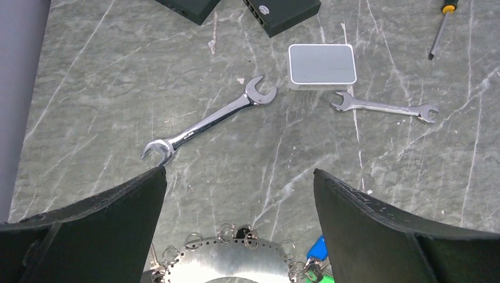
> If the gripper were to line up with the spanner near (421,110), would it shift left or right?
Pretty sure it's right.
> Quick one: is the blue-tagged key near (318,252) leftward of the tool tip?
No.
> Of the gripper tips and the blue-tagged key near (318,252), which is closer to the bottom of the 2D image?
The blue-tagged key near (318,252) is nearer the bottom of the 2D image than the gripper tips.
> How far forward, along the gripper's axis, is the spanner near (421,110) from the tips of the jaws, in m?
Approximately 0.217 meters.
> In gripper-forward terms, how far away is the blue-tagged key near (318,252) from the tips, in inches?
1.0 inches from the fingertips.
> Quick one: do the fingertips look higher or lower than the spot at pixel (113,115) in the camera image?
The fingertips are lower in the camera image.
